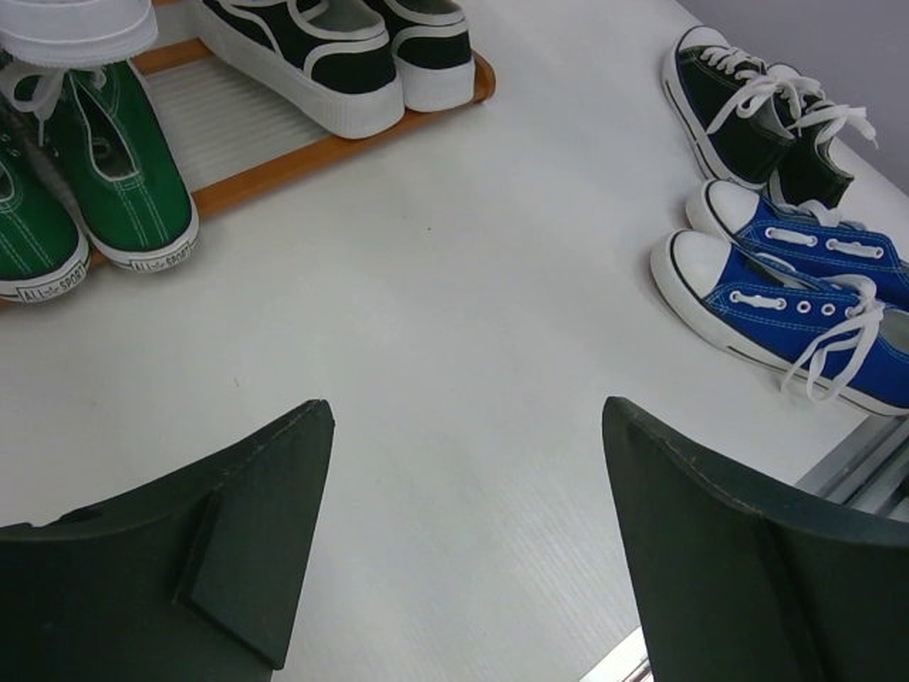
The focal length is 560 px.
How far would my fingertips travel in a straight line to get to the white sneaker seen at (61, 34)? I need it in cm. 27.2 cm.
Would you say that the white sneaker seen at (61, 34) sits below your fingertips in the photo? No.
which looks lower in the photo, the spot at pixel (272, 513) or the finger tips The spot at pixel (272, 513).
